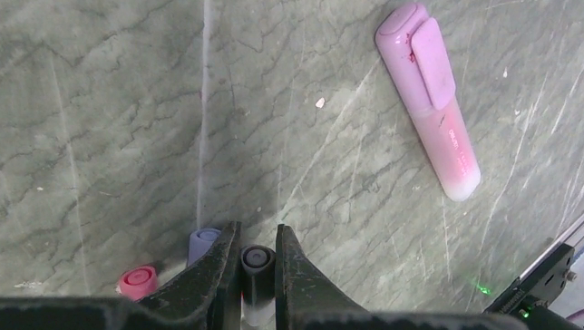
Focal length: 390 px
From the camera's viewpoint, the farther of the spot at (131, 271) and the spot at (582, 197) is the spot at (582, 197).
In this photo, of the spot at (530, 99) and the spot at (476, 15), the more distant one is the spot at (530, 99).
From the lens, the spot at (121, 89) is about 11.1 cm away.
